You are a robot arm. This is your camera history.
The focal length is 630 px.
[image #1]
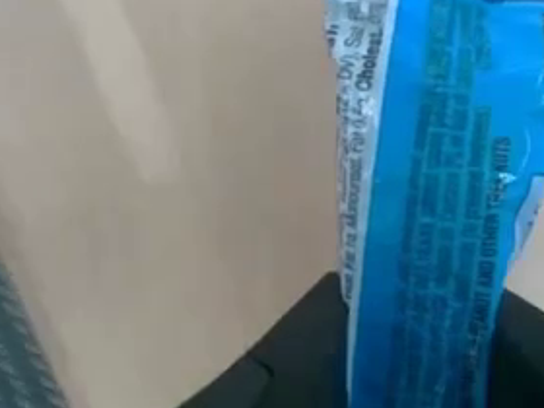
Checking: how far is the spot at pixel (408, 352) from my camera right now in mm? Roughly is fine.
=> 78 mm.
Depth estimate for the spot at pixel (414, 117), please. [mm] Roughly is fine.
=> 72 mm.
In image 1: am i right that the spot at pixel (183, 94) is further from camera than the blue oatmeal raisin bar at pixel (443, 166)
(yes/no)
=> Yes.
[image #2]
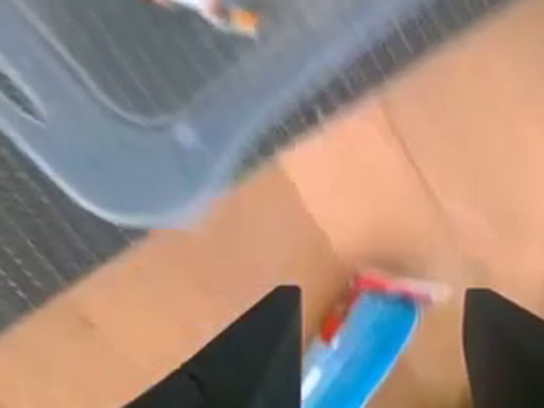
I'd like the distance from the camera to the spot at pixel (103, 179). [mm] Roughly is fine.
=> 233 mm.
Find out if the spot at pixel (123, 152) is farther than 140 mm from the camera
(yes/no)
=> Yes.
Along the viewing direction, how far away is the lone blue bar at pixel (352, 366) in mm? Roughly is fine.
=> 252 mm.
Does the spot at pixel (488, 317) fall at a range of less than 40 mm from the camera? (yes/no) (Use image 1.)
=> No.
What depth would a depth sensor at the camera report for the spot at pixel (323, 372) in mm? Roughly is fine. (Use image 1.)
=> 72 mm.
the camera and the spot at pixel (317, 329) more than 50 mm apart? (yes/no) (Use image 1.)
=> Yes.
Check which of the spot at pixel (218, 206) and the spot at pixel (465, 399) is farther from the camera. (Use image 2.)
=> The spot at pixel (465, 399).
